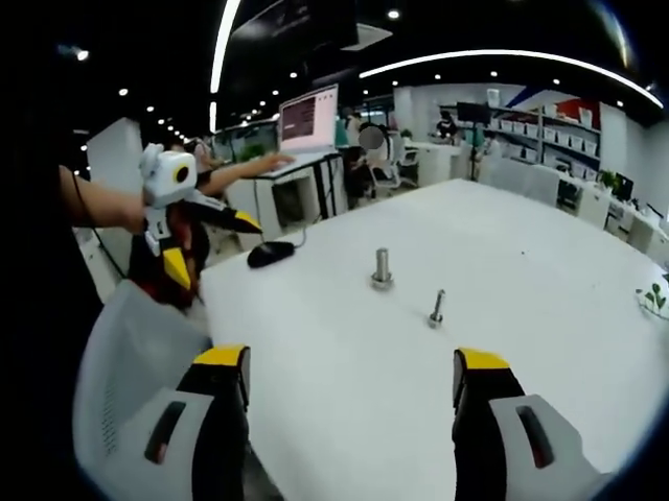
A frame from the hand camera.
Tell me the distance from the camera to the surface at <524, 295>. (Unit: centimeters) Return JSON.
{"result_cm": 27.6}
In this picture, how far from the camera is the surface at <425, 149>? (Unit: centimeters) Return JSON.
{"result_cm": 287.4}
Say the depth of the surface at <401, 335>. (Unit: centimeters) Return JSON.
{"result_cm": 26.6}
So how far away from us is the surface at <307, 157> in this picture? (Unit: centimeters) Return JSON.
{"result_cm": 69.0}
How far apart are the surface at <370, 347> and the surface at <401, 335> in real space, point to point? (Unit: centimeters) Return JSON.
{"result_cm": 4.4}
